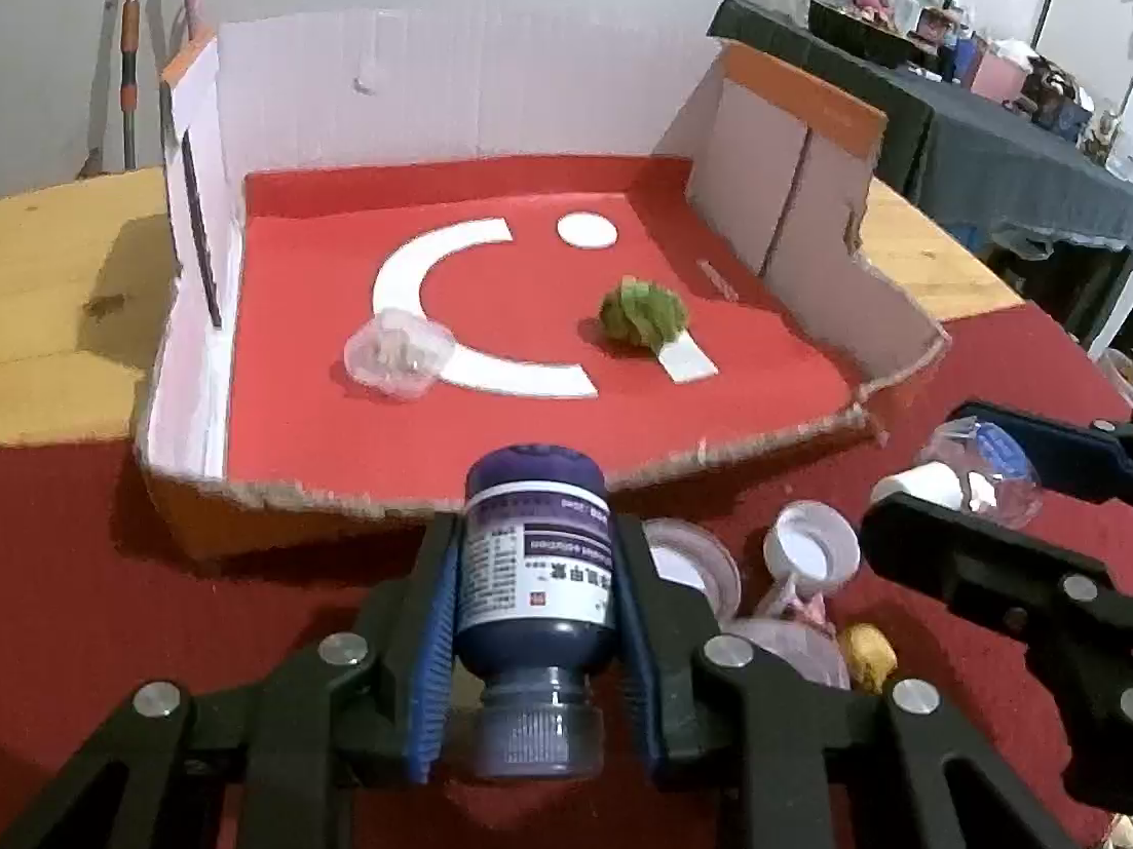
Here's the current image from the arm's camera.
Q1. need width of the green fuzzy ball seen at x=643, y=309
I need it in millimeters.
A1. 37 millimeters

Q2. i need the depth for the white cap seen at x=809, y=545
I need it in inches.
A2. 7.6 inches

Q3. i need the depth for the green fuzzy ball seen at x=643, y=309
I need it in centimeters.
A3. 25.0 centimeters

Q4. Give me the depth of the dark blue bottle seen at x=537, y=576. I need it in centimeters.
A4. 9.5 centimeters

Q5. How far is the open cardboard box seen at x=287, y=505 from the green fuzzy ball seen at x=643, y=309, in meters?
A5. 0.161 meters

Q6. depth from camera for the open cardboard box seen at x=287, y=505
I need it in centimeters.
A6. 13.9 centimeters

